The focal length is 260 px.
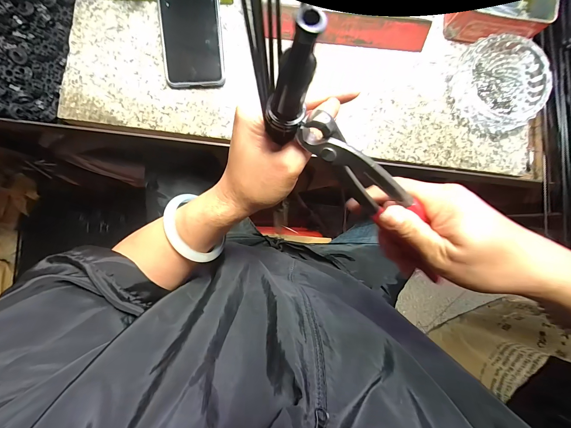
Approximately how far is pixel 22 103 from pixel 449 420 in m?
0.561

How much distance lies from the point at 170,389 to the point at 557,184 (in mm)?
523

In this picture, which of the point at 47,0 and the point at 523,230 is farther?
the point at 47,0

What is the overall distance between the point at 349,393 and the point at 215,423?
0.323 ft

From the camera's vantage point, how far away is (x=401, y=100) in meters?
0.361

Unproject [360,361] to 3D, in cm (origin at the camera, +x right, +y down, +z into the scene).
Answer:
(6.6, 13.0, 22.8)

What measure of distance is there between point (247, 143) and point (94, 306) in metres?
0.195

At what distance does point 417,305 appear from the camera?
114.9 centimetres

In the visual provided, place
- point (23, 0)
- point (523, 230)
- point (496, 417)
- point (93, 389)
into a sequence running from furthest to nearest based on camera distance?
point (23, 0), point (496, 417), point (523, 230), point (93, 389)

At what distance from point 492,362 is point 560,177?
0.785 metres

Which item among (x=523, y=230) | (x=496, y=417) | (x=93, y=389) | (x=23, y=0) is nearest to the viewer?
(x=93, y=389)

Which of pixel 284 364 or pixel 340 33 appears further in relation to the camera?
pixel 340 33

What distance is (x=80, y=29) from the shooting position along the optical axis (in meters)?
0.337

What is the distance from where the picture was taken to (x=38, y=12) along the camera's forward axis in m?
0.330

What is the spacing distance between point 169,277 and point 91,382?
0.113 m

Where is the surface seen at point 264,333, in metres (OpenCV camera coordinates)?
(-0.019, 0.106, 0.228)

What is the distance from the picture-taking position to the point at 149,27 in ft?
1.123

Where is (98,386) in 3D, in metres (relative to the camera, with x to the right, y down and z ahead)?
(-0.107, 0.099, 0.148)

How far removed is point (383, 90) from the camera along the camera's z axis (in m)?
0.360

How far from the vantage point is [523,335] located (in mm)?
865

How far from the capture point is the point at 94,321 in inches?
8.49

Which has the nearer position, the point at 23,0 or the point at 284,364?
the point at 284,364

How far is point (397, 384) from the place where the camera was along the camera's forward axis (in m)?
0.219
